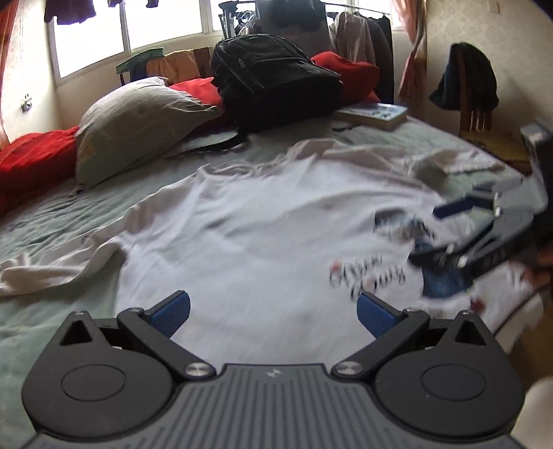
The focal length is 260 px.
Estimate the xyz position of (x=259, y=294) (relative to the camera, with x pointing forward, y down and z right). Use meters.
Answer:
(0.241, 0.058, -0.014)

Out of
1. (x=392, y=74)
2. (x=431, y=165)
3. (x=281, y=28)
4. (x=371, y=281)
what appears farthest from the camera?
(x=392, y=74)

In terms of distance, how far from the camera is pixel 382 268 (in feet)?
0.817

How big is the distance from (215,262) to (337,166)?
28.2 centimetres

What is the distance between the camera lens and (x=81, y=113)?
173.2 cm

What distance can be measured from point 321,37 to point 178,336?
212.4cm

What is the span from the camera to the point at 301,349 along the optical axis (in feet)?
0.632

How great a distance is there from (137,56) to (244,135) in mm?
1467

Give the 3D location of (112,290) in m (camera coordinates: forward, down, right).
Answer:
(0.255, 0.067, -0.189)

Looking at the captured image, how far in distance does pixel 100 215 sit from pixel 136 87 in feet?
1.888

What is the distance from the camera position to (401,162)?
0.411 m

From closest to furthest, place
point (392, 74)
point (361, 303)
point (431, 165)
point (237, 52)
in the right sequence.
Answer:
1. point (361, 303)
2. point (431, 165)
3. point (237, 52)
4. point (392, 74)

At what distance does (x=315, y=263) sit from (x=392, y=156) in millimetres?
305

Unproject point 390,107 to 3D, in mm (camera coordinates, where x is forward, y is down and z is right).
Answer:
(799, -462, 428)

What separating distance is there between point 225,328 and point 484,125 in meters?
1.655

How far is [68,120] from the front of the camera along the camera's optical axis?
5.594 ft

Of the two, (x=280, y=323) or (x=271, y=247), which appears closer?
(x=280, y=323)

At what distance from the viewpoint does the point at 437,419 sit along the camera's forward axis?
0.116 ft

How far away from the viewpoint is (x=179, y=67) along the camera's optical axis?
4.690 ft

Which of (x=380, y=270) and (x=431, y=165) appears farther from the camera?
(x=431, y=165)

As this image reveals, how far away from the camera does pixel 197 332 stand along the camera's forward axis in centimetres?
21.0

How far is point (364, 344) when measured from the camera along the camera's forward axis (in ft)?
0.621

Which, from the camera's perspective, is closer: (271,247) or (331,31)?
(271,247)
